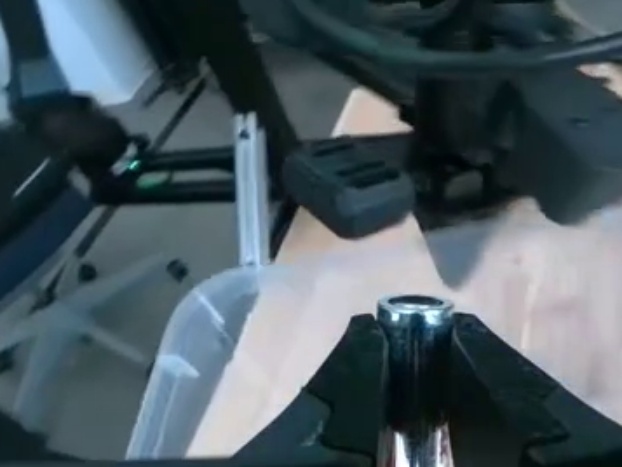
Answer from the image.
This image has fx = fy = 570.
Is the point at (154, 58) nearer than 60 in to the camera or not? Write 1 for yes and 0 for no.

0

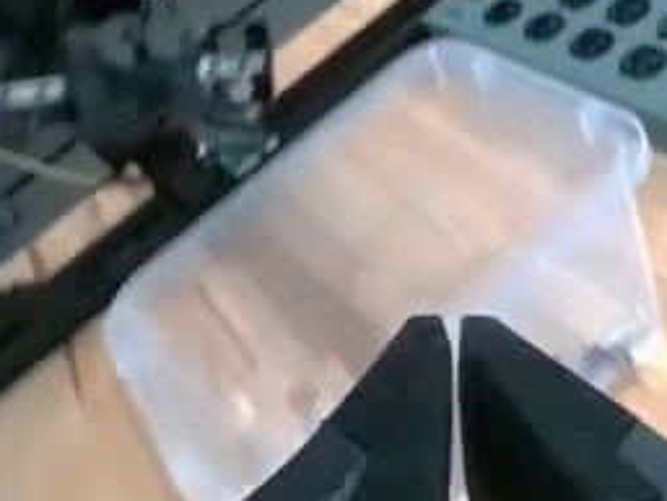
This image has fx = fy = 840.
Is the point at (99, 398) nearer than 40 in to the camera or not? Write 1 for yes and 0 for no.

1

